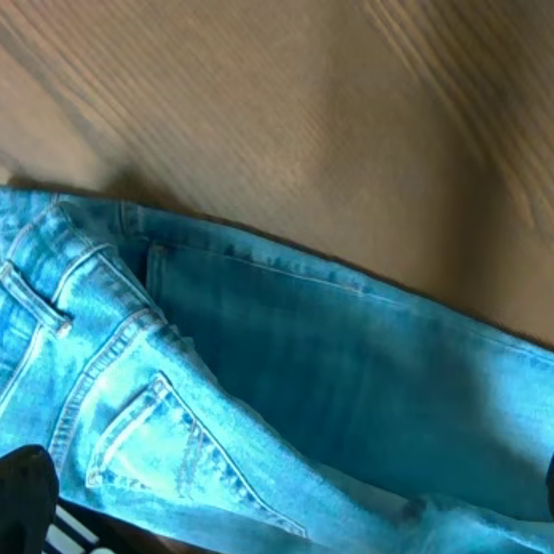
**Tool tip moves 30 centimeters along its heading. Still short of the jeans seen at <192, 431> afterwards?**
No

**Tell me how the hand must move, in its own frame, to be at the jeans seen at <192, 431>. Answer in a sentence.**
The hand-frame displacement from the fingertips to the jeans seen at <192, 431> is 6.1 centimeters left, 12.6 centimeters down and 15.1 centimeters forward.

